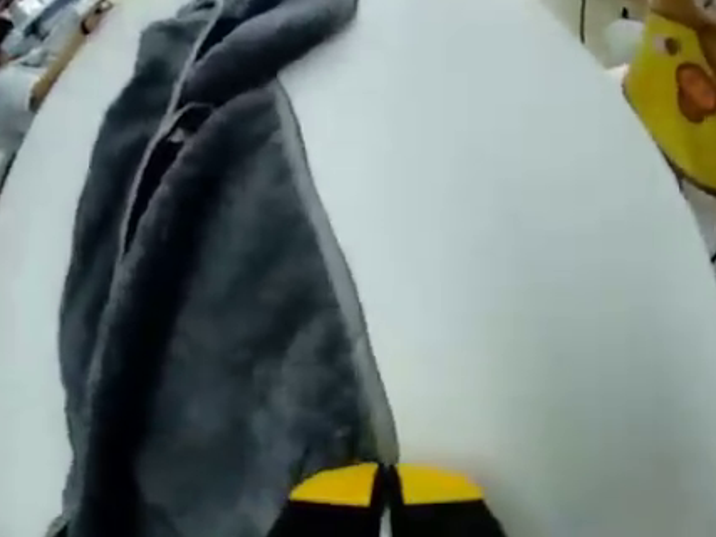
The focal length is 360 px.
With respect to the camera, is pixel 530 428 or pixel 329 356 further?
pixel 329 356

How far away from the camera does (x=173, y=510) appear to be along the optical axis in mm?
131

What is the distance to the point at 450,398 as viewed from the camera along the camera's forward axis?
121mm

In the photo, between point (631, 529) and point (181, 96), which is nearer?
point (631, 529)

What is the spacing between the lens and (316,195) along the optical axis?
171mm

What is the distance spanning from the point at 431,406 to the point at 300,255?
0.271ft

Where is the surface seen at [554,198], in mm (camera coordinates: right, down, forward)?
(82, -31, 132)

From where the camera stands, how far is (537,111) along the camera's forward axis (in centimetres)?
14.8

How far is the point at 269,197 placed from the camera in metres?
0.17

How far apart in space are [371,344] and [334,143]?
10.5 centimetres

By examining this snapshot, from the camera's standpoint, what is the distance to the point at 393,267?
0.14 metres

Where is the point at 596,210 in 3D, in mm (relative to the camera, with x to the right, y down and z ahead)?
(99, -27, 124)

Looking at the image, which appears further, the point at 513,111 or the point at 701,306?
the point at 513,111

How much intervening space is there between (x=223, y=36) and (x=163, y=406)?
261 millimetres

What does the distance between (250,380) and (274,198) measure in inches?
3.37

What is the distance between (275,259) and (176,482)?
121 millimetres

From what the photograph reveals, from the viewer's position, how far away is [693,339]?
92 mm

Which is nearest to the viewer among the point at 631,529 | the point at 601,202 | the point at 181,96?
the point at 631,529

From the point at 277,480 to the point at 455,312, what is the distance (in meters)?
0.10

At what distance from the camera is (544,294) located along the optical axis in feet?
0.40

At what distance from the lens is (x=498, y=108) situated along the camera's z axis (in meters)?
0.15

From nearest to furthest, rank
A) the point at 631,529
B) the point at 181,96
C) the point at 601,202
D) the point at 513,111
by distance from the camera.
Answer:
the point at 631,529 < the point at 601,202 < the point at 513,111 < the point at 181,96

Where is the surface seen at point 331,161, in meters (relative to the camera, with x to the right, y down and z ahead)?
(-0.014, -0.054, 0.174)
